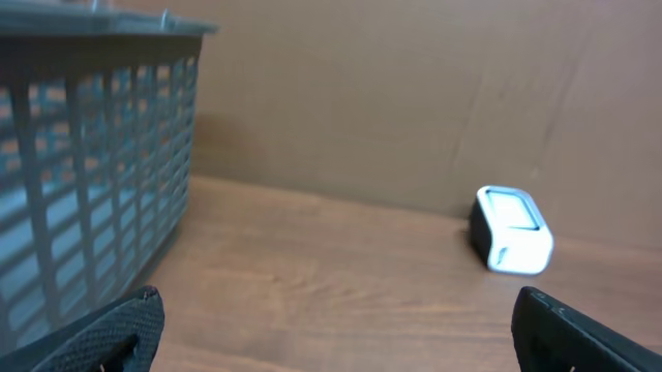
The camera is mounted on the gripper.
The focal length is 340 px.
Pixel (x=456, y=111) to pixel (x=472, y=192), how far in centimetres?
15.9
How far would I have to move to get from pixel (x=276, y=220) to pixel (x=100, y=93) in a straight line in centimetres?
36.2
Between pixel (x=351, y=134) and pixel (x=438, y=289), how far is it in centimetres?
31.1
